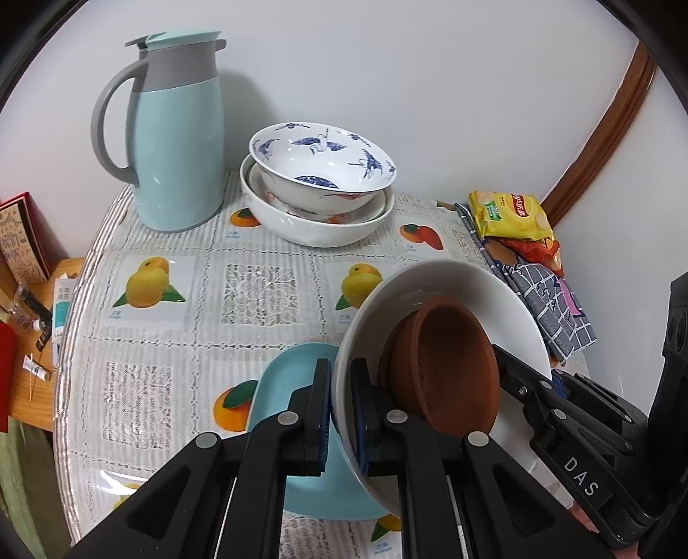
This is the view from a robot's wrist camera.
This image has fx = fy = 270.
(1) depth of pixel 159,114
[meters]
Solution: 0.156 m from the camera.
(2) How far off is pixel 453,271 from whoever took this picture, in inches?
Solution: 4.9 in.
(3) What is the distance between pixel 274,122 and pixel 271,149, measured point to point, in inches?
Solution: Around 2.7 in.
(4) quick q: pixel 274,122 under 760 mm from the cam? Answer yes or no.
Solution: yes
